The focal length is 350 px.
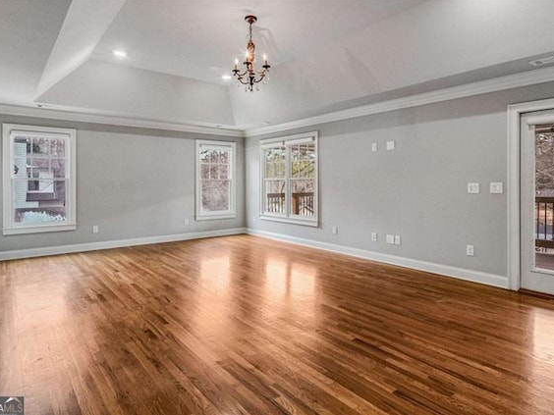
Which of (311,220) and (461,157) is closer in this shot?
(461,157)

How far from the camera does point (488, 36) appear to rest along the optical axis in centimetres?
341

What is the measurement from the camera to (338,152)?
20.3 feet

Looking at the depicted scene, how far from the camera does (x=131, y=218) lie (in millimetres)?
6925

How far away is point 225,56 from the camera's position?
493 cm

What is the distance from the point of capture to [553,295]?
380 centimetres

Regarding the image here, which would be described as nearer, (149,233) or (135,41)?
(135,41)

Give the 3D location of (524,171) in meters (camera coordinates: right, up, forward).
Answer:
(2.82, 0.42, 3.97)

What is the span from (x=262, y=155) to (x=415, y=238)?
4.10 metres

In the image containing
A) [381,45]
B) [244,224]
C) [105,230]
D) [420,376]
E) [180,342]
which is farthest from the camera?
[244,224]

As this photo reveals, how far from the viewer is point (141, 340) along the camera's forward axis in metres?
2.77

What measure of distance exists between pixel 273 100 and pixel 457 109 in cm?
297

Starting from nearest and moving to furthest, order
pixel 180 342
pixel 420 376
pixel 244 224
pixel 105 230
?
1. pixel 420 376
2. pixel 180 342
3. pixel 105 230
4. pixel 244 224

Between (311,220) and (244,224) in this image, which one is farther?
(244,224)

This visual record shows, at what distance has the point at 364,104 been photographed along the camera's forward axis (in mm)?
5473

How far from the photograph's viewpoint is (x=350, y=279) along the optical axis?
4527 mm

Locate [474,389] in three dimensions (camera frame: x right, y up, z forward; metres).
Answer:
(1.19, -1.09, 2.08)

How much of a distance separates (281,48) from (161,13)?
1610mm

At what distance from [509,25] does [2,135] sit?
696 cm

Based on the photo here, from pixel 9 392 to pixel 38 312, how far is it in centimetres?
149

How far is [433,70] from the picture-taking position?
4051mm

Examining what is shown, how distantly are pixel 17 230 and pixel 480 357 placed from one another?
21.7ft

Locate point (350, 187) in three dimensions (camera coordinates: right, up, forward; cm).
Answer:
(126, 34, 599)
